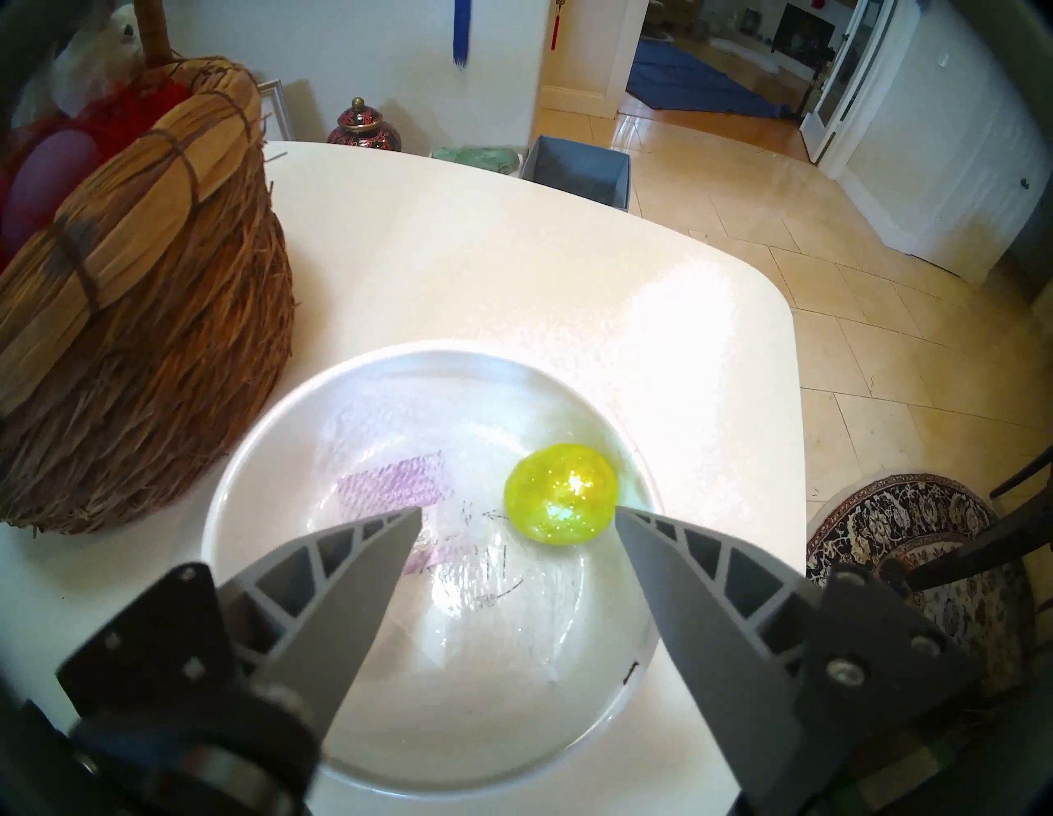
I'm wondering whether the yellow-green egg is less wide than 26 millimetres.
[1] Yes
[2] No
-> 2
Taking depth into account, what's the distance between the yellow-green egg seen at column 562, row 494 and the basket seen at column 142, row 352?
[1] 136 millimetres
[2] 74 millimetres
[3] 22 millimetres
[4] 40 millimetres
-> 1
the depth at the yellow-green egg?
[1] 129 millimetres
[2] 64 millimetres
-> 1
